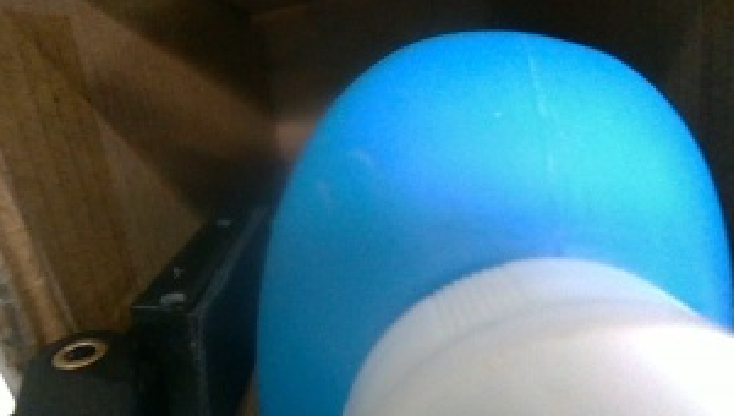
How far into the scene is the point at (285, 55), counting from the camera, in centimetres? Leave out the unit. 20.7
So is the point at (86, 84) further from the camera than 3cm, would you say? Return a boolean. True
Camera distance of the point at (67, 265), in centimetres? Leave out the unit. 6.8
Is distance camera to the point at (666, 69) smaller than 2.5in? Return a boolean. False
